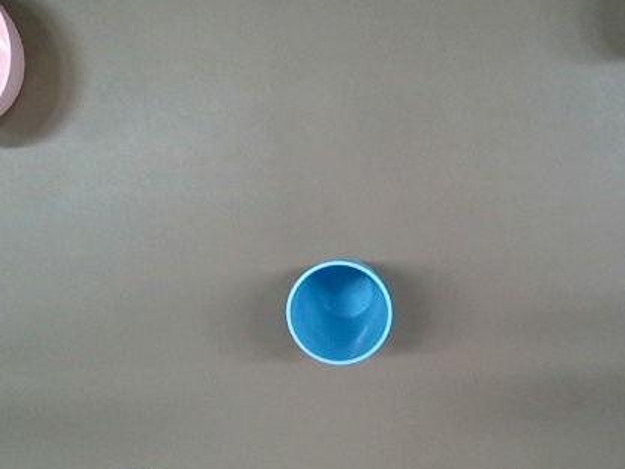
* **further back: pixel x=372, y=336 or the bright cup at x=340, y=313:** The bright cup at x=340, y=313
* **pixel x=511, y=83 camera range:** 50.4 cm
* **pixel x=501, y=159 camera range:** 50.9 cm
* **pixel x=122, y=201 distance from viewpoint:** 55.2 cm
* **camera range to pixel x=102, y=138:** 55.0 cm
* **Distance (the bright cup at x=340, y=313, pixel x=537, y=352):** 18.7 cm
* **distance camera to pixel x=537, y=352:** 51.7 cm
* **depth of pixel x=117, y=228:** 55.5 cm
